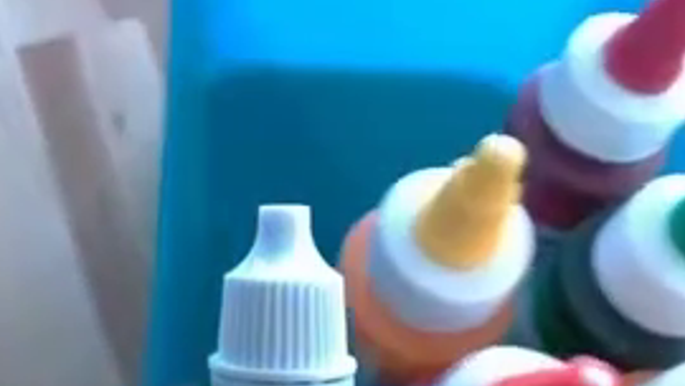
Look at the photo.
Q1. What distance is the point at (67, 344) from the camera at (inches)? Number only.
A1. 8.8

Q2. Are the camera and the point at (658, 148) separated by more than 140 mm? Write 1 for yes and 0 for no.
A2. 1

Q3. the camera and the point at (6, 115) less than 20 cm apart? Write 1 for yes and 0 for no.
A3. 0

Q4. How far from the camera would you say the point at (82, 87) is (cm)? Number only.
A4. 27.0

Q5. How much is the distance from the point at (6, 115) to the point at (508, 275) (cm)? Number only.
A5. 18.1

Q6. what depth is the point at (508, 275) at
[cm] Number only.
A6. 15.0

